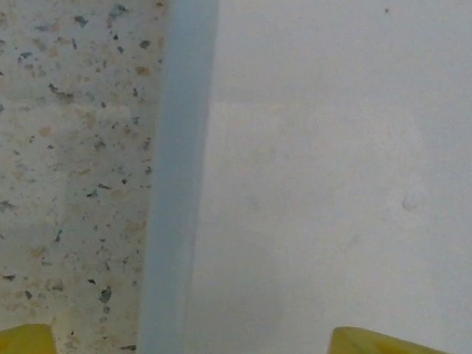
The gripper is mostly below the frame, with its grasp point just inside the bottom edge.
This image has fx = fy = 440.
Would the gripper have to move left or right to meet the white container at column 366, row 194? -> Right
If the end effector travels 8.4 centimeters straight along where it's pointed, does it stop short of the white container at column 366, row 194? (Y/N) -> N
